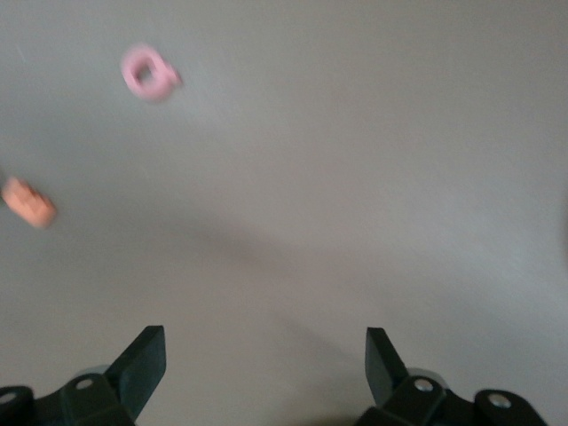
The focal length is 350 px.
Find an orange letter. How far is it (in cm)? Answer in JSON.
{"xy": [28, 202], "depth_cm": 26.4}
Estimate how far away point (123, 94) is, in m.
0.258
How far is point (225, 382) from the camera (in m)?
0.276
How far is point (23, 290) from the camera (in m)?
0.280
